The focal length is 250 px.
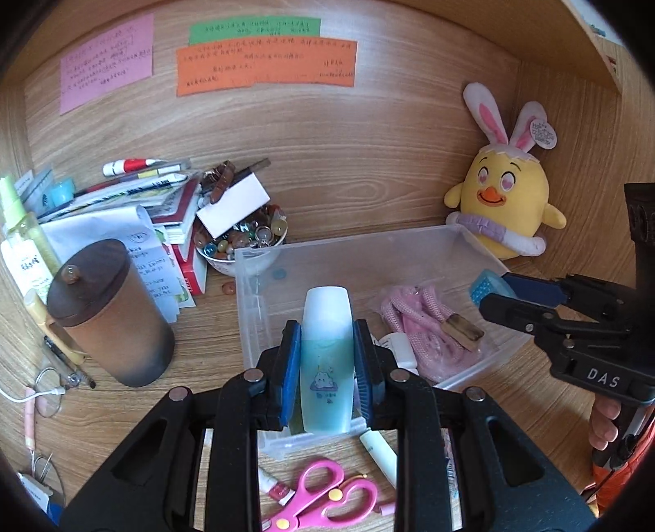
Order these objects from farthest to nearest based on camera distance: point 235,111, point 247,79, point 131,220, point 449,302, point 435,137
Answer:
1. point 435,137
2. point 449,302
3. point 235,111
4. point 247,79
5. point 131,220

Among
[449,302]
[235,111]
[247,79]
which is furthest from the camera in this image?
[449,302]

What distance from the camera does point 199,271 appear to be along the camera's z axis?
252 mm

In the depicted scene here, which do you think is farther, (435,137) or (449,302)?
(435,137)

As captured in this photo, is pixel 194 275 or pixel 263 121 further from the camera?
pixel 263 121

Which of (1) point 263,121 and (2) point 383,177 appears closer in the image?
(1) point 263,121

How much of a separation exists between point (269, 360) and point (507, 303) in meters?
0.137

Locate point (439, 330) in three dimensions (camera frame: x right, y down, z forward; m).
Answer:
(0.105, 0.062, 0.213)

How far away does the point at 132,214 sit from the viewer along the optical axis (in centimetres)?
13.9

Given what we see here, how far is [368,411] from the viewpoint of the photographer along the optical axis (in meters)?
0.068

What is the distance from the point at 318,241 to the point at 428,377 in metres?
0.156

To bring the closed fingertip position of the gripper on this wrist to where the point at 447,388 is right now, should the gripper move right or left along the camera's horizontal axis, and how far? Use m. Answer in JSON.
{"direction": "right", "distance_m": 0.072}

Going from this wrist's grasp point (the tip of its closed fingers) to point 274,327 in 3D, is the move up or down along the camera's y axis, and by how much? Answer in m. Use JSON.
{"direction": "down", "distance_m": 0.028}

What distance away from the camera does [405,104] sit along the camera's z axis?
0.281 metres

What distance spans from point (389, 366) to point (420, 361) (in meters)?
0.131

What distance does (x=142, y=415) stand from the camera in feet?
0.488

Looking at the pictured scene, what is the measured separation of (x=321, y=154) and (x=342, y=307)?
0.807ft

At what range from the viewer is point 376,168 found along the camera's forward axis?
0.336 meters

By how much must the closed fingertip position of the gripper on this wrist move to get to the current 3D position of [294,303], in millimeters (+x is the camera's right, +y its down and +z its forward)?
(-34, 7, 134)

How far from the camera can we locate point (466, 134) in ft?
1.080

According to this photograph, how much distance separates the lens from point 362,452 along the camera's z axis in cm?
15.4

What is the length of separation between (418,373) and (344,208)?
9.85 inches

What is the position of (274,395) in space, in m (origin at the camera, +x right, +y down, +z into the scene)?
(-0.016, 0.040, 0.069)

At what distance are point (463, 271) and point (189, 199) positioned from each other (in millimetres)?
316

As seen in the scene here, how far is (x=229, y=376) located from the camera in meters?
0.198

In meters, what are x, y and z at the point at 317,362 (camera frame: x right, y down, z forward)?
(-0.004, 0.041, 0.100)

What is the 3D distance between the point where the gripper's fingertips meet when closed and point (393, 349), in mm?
90
